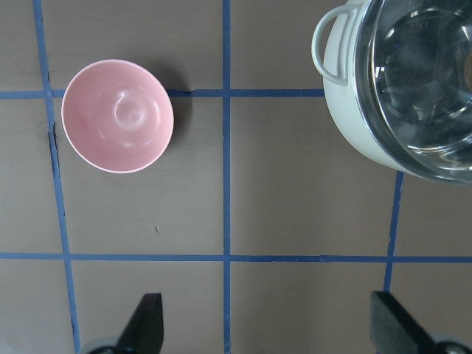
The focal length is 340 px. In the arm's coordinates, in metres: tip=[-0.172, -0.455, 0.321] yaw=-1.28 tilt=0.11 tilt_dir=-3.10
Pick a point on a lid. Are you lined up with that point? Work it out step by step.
Lid: at (417, 70)
Where the gripper would land: (253, 170)
Error right in the picture ≈ 0.193 m
Error up in the picture ≈ 0.127 m
Picture right, in the arm's axes = (cos(yaw), sin(yaw)) = (cos(-1.28), sin(-1.28)) = (0.287, -0.958)
Picture up, in the arm's axes = (-sin(yaw), cos(yaw)) = (0.958, 0.287)
Move = error right × picture right + error up × picture up = 0.193 × (0.287, -0.958) + 0.127 × (0.958, 0.287) = (0.177, -0.148) m
Goal = tip + move = (-0.172, -0.455) + (0.177, -0.148) = (0.005, -0.603) m
Distance to move = √(0.177² + (-0.148)²) = 0.231 m
Lined up (within 0.02 m)? 0.231 ≥ 0.02, so no
